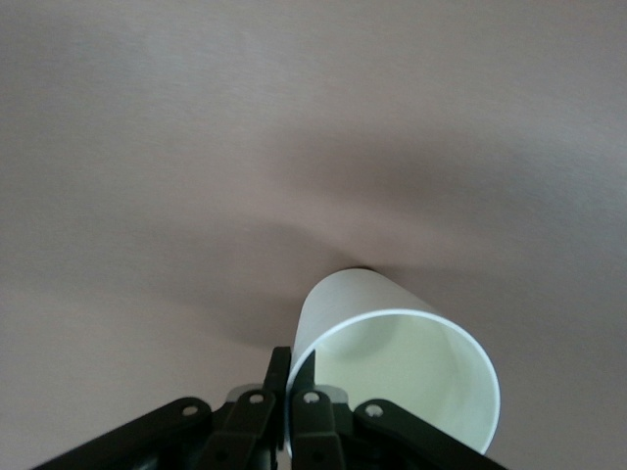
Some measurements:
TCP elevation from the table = 0.056 metres
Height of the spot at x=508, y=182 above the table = 0.000 metres
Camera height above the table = 0.193 metres
